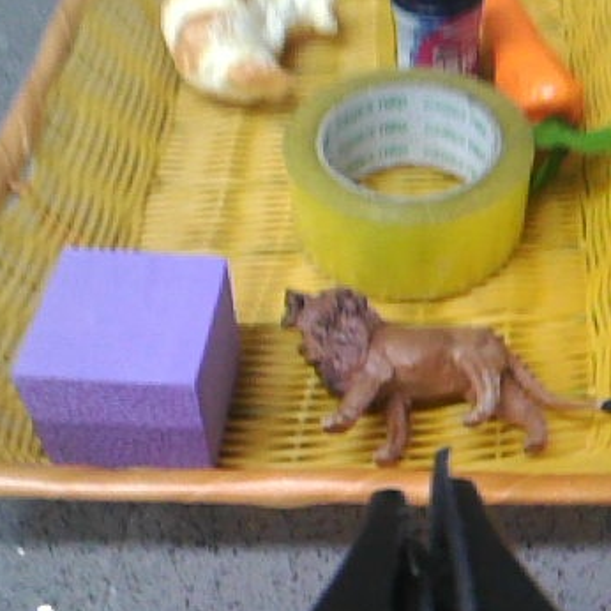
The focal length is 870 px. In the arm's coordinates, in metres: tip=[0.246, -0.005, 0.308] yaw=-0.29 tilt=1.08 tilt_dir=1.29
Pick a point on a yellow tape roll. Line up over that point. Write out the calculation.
Yellow tape roll: pixel (433, 246)
Going straight down, the gripper lands: below the image
Offset right in the image ≈ 0.002 m
Offset up in the image ≈ 0.203 m
Image right, in the arm's axes = (cos(yaw), sin(yaw)) = (cos(-0.29), sin(-0.29)) = (0.958, -0.286)
Image up, in the arm's axes = (-sin(yaw), cos(yaw)) = (0.286, 0.958)
Move = offset right · image right + offset up · image up = 0.002 · (0.958, -0.286) + 0.203 · (0.286, 0.958) = (0.060, 0.194) m
New position = tip + move = (0.246, -0.005) + (0.060, 0.194) = (0.306, 0.189) m
Distance to move = √(0.060² + 0.194²) = 0.203 m
Already lined up (within 0.02 m)? 0.203 ≥ 0.02, so no
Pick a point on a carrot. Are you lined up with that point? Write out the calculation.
Carrot: pixel (530, 71)
Going straight down, the gripper lands: below the image
Offset right in the image ≈ 0.053 m
Offset up in the image ≈ 0.325 m
Image right, in the arm's axes = (cos(yaw), sin(yaw)) = (cos(-0.29), sin(-0.29)) = (0.958, -0.286)
Image up, in the arm's axes = (-sin(yaw), cos(yaw)) = (0.286, 0.958)
Move = offset right · image right + offset up · image up = 0.053 · (0.958, -0.286) + 0.325 · (0.286, 0.958) = (0.144, 0.296) m
New position = tip + move = (0.246, -0.005) + (0.144, 0.296) = (0.390, 0.291) m
Distance to move = √(0.144² + 0.296²) = 0.329 m
Lined up (within 0.02 m)? 0.329 ≥ 0.02, so no
